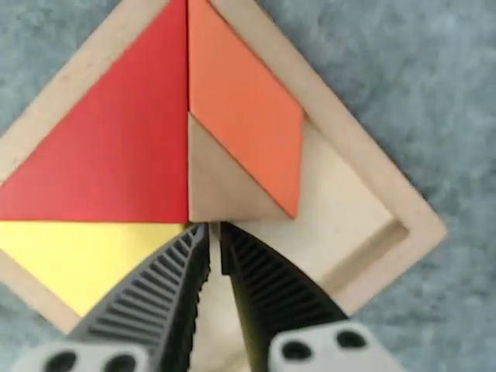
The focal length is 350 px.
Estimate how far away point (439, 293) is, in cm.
13.1
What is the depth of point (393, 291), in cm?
13.1
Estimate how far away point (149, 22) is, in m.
0.11
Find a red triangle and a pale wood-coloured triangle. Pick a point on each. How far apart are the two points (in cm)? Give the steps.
Red triangle: pixel (111, 163), depth ≈ 11.3 cm
Pale wood-coloured triangle: pixel (225, 193), depth ≈ 11.6 cm
Offset across the image ≈ 3.8 cm
Depth offset = 11.6 − 11.3 = 0.3 cm
Straight-line distance = √(offset across the image² + depth offset²) = √(3.8² + 0.3²) = 3.8 cm
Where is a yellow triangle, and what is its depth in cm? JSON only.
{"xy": [76, 259], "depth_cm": 12.1}
